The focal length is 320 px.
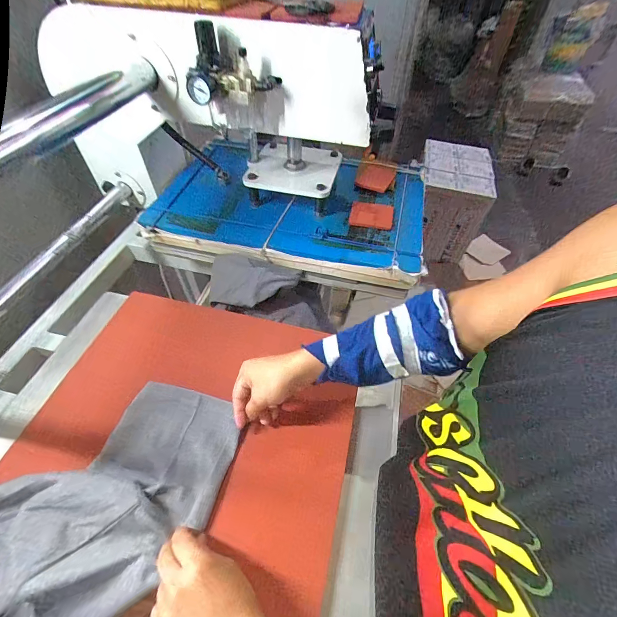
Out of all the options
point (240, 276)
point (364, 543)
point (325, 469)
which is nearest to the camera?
point (364, 543)

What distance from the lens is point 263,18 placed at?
489 millimetres

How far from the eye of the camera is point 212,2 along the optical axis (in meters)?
0.476

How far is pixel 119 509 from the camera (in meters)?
0.383

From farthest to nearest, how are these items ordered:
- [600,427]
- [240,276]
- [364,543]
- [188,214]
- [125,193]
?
1. [125,193]
2. [188,214]
3. [240,276]
4. [364,543]
5. [600,427]

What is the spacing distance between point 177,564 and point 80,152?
84.1cm

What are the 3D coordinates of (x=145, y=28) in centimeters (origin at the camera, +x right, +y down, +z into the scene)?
(-26.1, -44.9, 51.9)

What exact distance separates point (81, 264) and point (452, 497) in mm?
937

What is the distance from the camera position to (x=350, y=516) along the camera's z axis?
0.429 meters

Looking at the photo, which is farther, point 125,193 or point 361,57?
point 125,193

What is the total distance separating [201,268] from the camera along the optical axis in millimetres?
922

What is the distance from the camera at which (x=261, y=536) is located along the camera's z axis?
40.5cm

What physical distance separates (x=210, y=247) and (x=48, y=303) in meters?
0.423

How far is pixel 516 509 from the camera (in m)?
0.188

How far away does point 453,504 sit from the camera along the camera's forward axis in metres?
0.245

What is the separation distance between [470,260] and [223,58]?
200.1 centimetres

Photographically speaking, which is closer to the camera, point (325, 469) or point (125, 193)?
point (325, 469)

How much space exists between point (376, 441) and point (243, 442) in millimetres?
200

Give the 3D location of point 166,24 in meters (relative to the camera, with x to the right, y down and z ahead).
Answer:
(-0.221, -0.441, 0.502)

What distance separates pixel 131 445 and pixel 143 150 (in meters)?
0.624

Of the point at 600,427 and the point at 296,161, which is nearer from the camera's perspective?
the point at 600,427

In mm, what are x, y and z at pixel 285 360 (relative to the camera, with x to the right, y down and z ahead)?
(-30, 69, 431)

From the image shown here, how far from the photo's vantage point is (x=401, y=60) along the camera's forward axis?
5.578 feet
